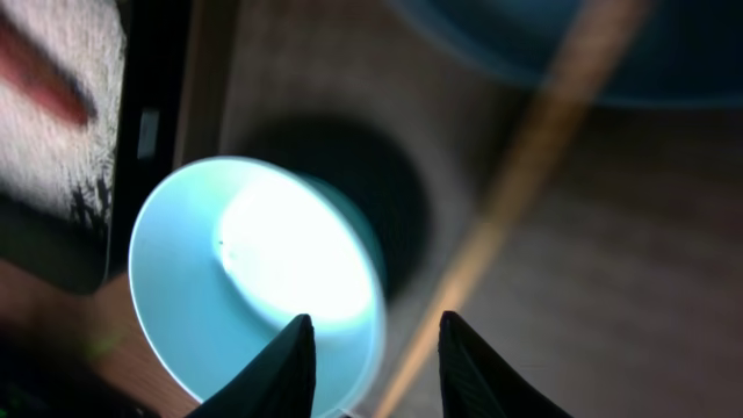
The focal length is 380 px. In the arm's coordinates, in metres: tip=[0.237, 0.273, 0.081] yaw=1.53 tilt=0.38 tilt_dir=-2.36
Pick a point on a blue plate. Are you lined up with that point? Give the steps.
Blue plate: pixel (679, 70)
Where the gripper would land: (421, 250)
Error right in the image ≈ 0.092 m
Error up in the image ≈ 0.077 m
Image right, in the arm's axes = (cos(yaw), sin(yaw)) = (cos(1.53), sin(1.53)) = (0.041, 0.999)
Image up, in the arm's axes = (-sin(yaw), cos(yaw)) = (-0.999, 0.041)
Move = error right × image right + error up × image up = 0.092 × (0.041, 0.999) + 0.077 × (-0.999, 0.041) = (-0.073, 0.095) m
New position = tip + move = (0.237, 0.273) + (-0.073, 0.095) = (0.164, 0.368) m
Distance to move = √((-0.073)² + 0.095²) = 0.120 m
Lined up (within 0.02 m)? 0.120 ≥ 0.02, so no
